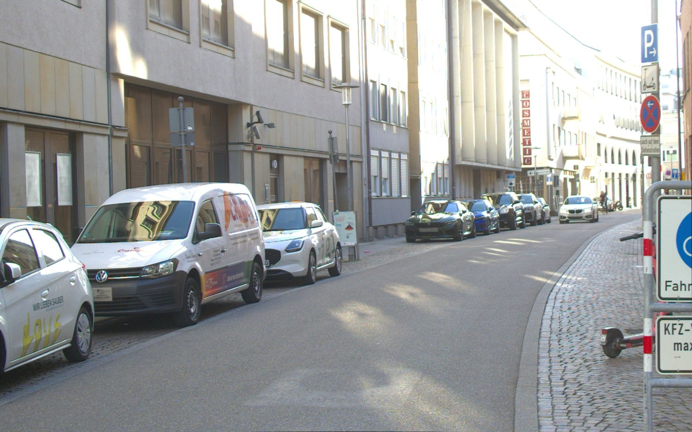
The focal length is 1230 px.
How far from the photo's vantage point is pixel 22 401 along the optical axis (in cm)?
1006

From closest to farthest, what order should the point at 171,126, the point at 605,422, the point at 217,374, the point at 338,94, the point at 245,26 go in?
the point at 605,422 → the point at 217,374 → the point at 171,126 → the point at 245,26 → the point at 338,94

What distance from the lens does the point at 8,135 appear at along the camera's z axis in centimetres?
1830

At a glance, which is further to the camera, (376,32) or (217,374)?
(376,32)

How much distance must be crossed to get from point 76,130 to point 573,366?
39.3 ft

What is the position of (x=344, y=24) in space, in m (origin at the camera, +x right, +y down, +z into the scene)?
(0.03, -5.88, 38.96)

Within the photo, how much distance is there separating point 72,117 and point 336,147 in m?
17.3

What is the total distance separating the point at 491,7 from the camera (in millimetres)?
64949

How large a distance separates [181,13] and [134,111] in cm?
334

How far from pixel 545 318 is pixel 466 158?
43.2 m

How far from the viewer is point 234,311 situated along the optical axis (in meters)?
17.5

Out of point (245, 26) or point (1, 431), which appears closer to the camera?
point (1, 431)

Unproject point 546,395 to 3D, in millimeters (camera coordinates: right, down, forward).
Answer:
(1580, 1420, 9616)

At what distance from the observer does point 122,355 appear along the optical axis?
12748 mm

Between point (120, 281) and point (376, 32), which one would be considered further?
point (376, 32)

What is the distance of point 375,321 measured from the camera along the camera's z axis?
1480 centimetres

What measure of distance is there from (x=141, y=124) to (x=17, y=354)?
14.6 m

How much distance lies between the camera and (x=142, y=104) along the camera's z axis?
24.8 metres

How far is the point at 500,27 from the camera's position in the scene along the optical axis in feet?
225

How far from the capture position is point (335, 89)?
1477 inches

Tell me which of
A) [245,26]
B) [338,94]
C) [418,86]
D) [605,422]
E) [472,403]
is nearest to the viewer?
[605,422]

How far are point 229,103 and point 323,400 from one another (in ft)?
69.2

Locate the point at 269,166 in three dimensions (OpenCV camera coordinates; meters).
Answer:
(-1.89, -1.13, 31.32)
